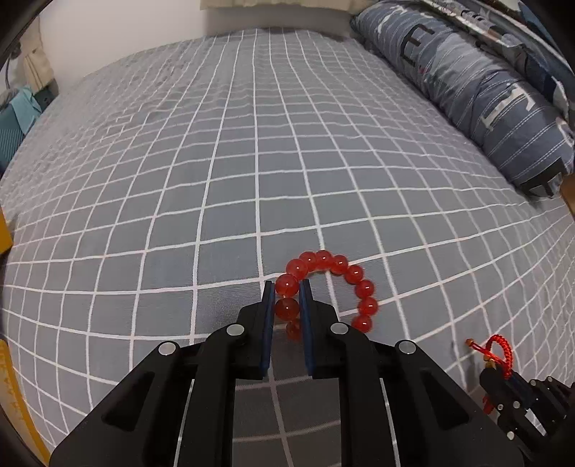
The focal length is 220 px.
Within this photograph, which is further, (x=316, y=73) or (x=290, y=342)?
(x=316, y=73)

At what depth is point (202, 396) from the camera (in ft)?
0.140

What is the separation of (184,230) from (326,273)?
122mm

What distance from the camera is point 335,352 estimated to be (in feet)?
0.219

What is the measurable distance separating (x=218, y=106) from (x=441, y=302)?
15.90 inches

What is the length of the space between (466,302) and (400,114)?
0.372 meters

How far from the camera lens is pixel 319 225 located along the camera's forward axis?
184mm

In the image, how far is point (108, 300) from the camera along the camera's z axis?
13.2 cm

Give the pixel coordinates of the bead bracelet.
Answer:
[332,287]

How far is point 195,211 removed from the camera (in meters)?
0.187

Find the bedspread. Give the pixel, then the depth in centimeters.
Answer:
(216, 180), 21.1 centimeters

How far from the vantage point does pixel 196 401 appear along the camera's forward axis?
40 millimetres

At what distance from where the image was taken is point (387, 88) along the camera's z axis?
430 millimetres

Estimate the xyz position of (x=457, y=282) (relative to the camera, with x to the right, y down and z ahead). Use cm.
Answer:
(15.7, 4.3, 15.4)

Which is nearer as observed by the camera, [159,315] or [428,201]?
[159,315]

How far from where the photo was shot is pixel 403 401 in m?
0.044

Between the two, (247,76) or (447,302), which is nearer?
(447,302)

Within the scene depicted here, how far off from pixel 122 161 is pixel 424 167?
41.5cm

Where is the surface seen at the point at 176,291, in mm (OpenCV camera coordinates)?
(-80, 41, 145)
